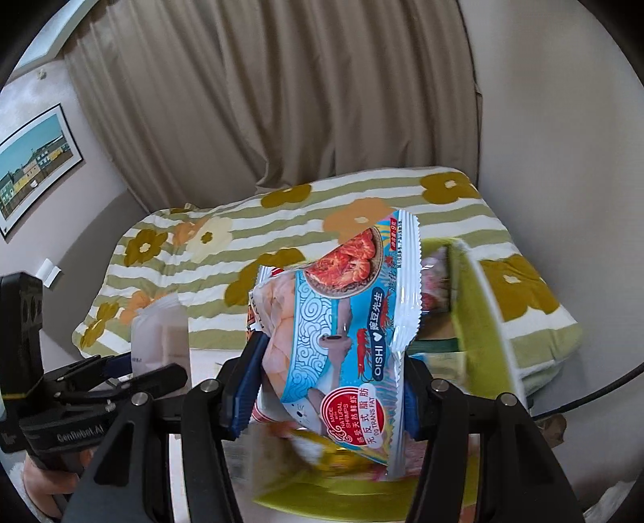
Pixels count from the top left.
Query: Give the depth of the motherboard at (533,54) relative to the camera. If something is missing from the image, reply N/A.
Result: N/A
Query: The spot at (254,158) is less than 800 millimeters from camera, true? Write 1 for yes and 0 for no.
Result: 0
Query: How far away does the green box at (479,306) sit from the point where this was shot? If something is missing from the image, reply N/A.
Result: The camera is 244 millimeters from the green box at (479,306).
